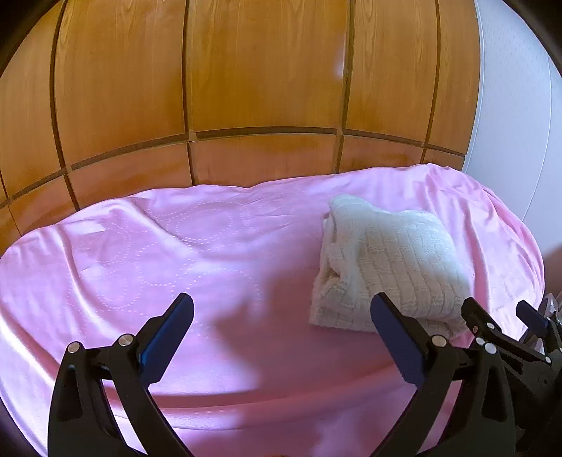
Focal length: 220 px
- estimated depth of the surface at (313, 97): 0.449 m.
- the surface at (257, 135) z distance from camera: 0.481 m.
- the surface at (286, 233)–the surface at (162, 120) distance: 0.388 m.
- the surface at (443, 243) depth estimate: 0.245 m.
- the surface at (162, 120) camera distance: 0.392 m.
